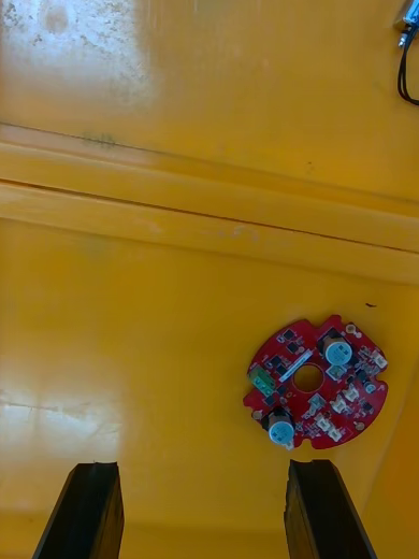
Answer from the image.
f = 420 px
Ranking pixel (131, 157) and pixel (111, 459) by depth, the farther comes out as pixel (111, 459).
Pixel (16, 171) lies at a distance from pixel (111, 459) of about 0.212 m.
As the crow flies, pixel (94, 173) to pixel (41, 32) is 0.098 m.
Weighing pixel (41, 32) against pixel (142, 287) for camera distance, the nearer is pixel (41, 32).
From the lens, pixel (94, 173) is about 0.173 m away.
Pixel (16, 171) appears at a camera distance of 0.170 m.
